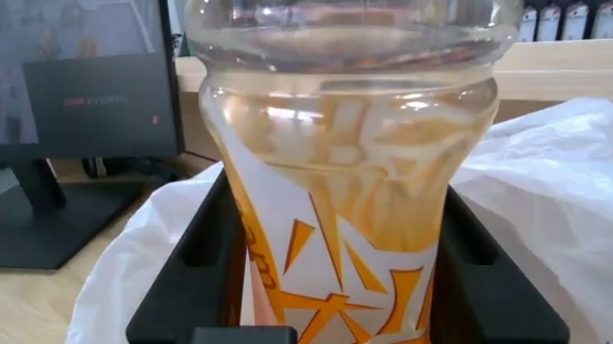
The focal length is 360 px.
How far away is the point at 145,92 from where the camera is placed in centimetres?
35.2

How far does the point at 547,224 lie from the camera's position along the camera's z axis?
0.182 m

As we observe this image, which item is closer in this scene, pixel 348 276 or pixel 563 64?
pixel 348 276

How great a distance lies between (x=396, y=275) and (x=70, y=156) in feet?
1.354

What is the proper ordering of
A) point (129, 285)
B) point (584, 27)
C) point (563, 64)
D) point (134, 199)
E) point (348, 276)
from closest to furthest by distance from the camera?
point (348, 276) < point (129, 285) < point (563, 64) < point (134, 199) < point (584, 27)

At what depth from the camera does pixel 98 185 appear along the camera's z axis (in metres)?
0.524

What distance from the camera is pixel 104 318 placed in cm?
13.7

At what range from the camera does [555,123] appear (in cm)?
17.3

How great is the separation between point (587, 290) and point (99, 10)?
1.480 ft

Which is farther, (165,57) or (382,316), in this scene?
(165,57)

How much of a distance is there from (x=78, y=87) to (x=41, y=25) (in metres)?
0.071

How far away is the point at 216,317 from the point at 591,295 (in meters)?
0.227

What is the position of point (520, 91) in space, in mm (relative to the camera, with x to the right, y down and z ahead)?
(141, -53, 236)

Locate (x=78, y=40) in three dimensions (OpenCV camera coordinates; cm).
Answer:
(-23.2, -13.4, 35.3)

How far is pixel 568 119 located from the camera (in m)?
0.172

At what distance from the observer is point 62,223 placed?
1.449 feet

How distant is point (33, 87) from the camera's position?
0.372 metres

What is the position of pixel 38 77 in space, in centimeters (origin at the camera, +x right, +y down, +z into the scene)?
(-28.6, -10.1, 36.9)

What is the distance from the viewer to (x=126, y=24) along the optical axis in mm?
342

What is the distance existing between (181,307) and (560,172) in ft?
0.536

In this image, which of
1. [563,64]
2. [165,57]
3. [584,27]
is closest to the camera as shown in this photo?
[563,64]

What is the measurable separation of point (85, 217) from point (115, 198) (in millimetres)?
46

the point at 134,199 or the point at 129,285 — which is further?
the point at 134,199
